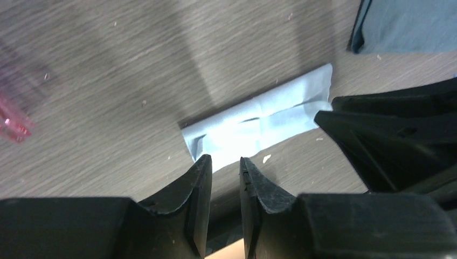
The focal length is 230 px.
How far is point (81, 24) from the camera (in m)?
0.121
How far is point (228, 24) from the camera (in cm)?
14.9
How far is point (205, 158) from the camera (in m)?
0.137
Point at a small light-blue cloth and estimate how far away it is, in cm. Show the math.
Pixel: (275, 116)
Edge pixels: (191, 154), (329, 92)
Span in pixels = √((329 − 191)² + (154 − 92)²) = 151 px
Actual span ≈ 13.6 cm
Depth = focal length × actual span / span in pixels = 230 × 13.6 / 151 = 20.7 cm
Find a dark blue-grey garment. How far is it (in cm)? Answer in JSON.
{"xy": [400, 25], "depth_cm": 19.9}
